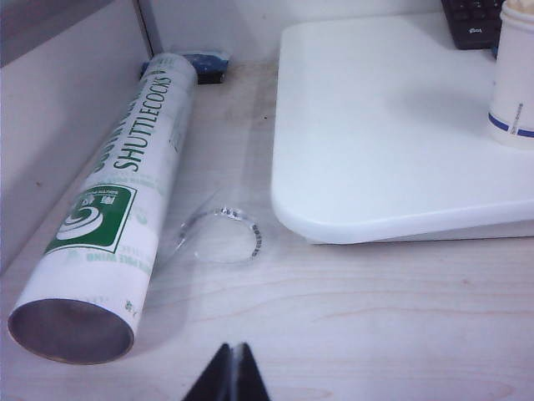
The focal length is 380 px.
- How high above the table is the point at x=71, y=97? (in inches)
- 2.5 inches
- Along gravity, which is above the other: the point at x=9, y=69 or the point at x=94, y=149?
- the point at x=9, y=69
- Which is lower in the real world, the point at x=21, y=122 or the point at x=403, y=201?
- the point at x=403, y=201
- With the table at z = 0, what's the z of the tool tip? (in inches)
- 5.0 inches
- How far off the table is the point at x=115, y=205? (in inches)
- 2.5 inches
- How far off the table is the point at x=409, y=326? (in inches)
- 0.0 inches
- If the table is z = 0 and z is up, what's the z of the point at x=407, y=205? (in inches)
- 2.2 inches
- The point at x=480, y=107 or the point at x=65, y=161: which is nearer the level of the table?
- the point at x=65, y=161
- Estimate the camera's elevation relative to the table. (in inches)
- 8.5 inches
